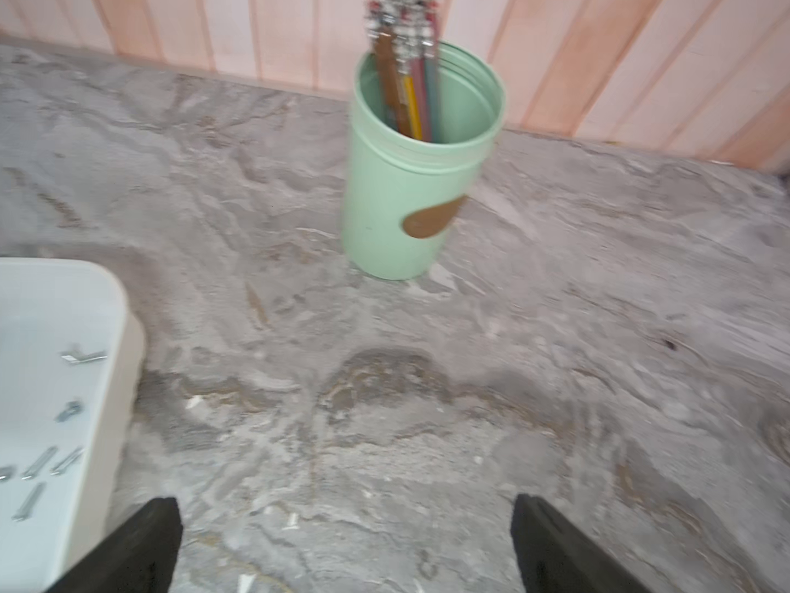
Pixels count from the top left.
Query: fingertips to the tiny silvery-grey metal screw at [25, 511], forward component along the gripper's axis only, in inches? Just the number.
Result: 4.5
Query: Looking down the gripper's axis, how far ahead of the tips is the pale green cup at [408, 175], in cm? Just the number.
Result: 20.5
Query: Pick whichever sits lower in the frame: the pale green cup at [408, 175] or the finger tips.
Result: The finger tips
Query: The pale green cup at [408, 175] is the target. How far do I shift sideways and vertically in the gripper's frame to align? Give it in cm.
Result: right: 3.9, up: 5.0
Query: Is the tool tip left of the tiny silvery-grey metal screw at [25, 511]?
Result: No
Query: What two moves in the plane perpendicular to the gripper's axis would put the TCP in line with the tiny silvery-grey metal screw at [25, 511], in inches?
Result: left: 9.4, down: 6.3
